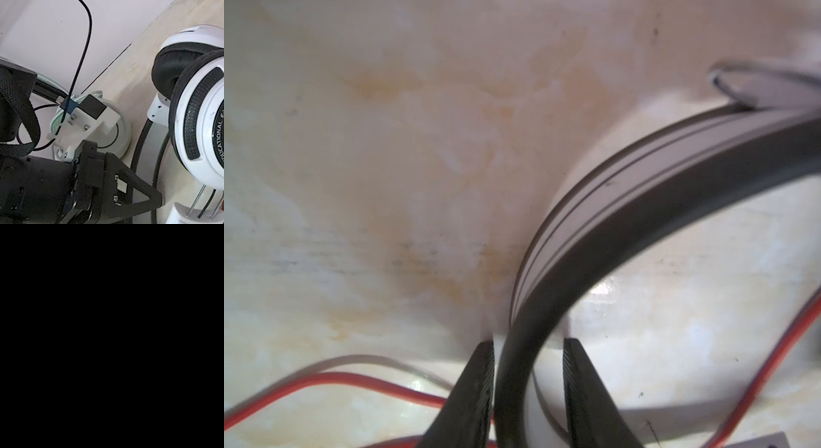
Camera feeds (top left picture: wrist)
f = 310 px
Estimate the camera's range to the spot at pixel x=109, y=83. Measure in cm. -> 77.8
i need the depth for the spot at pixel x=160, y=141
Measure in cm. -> 40.0
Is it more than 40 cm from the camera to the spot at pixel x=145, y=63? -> Yes.
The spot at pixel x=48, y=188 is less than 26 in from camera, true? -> Yes.
